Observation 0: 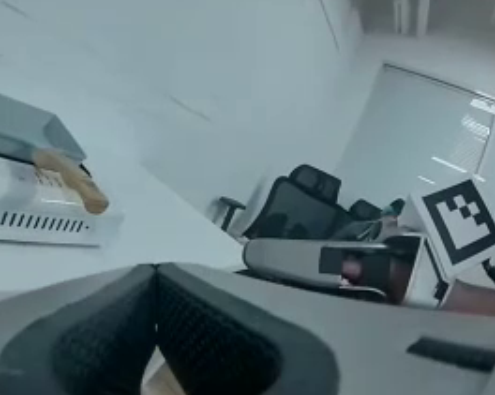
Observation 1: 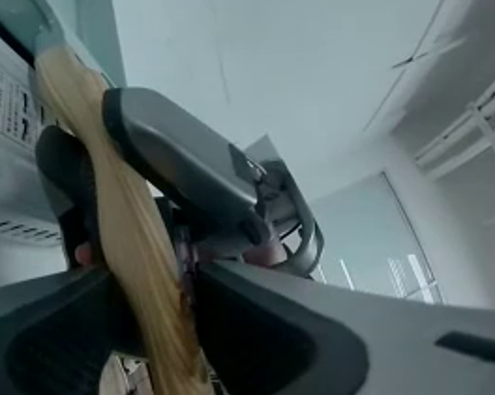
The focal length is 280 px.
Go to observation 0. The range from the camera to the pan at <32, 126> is 44 centimeters.
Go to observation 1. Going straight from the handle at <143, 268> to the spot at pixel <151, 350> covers 3 centimeters.
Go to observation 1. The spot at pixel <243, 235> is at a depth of 14 centimeters.
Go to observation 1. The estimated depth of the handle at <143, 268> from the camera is 9 centimeters.
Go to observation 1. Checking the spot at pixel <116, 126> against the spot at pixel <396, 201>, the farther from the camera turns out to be the spot at pixel <396, 201>.
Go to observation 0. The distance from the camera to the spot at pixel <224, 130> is 142 centimeters.
